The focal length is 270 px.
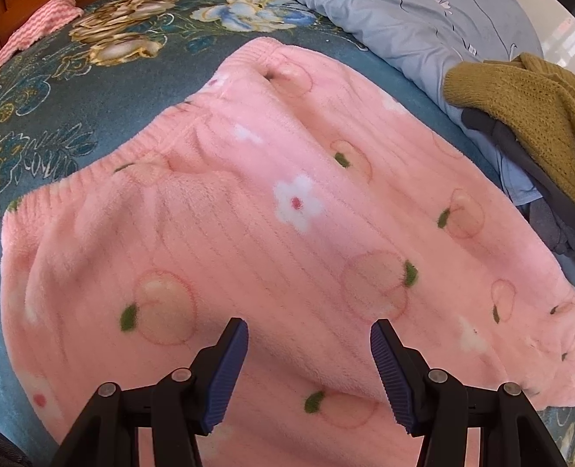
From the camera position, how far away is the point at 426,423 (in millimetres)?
54

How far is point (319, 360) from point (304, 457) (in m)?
0.060

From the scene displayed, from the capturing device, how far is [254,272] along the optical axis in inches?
5.64

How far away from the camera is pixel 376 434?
0.393ft

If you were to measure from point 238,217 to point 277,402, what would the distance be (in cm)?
10.4

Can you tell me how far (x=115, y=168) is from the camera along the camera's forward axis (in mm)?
138

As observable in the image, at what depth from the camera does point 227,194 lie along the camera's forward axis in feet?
0.500

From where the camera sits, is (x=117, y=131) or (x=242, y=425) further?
(x=117, y=131)

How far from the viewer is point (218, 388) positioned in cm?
7.4

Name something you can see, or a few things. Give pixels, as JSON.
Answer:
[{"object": "mustard knit sweater", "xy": [572, 155]}, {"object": "pink cloth", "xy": [36, 25]}, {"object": "teal floral bed cover", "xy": [84, 120]}]

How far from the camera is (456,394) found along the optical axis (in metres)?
0.058

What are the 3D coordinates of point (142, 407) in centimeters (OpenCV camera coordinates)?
(-4.7, 5.3, 6.2)

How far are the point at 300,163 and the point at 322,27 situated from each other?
334 millimetres

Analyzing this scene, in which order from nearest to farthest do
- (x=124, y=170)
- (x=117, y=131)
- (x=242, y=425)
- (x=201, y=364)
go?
(x=201, y=364)
(x=242, y=425)
(x=124, y=170)
(x=117, y=131)

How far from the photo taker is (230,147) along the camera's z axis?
0.529 feet

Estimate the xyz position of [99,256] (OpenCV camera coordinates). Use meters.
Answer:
(-0.107, 0.011, 0.125)

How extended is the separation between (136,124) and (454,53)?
437 millimetres

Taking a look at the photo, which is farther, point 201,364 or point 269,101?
point 269,101
